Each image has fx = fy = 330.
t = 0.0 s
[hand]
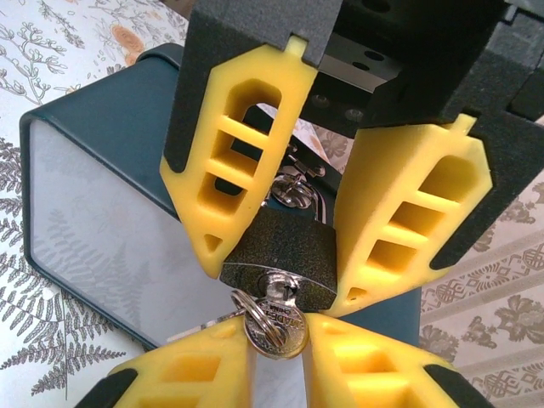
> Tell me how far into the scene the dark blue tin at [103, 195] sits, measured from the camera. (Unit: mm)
122 mm
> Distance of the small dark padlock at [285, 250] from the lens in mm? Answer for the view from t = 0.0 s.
90 mm
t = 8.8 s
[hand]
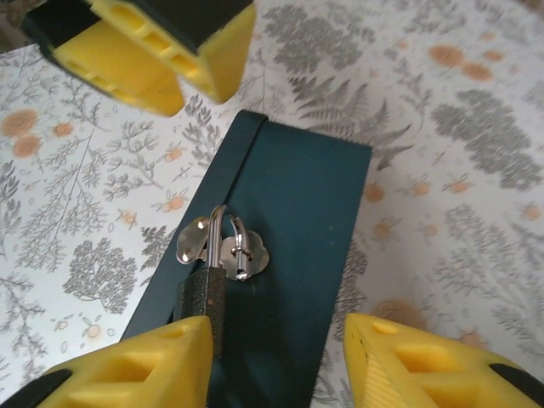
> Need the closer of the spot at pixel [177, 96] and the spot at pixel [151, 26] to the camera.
the spot at pixel [151, 26]
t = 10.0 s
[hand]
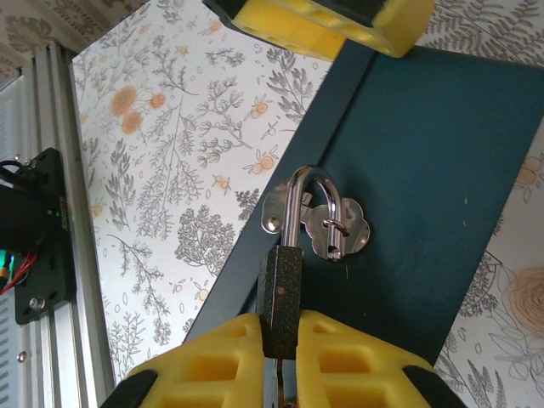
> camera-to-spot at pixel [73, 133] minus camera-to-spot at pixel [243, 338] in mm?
342 mm
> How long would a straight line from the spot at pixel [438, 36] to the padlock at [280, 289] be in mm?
273 mm
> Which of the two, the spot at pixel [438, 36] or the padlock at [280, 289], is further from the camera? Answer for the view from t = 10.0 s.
the spot at pixel [438, 36]
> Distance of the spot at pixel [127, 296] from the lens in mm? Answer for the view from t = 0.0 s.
165 mm
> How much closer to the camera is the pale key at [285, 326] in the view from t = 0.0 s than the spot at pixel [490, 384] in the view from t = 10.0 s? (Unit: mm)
104 mm
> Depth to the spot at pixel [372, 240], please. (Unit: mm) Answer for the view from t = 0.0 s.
80 mm
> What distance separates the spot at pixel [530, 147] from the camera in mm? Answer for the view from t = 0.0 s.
64 mm
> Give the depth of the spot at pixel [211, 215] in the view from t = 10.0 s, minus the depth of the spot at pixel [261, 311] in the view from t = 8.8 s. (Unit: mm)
158 mm
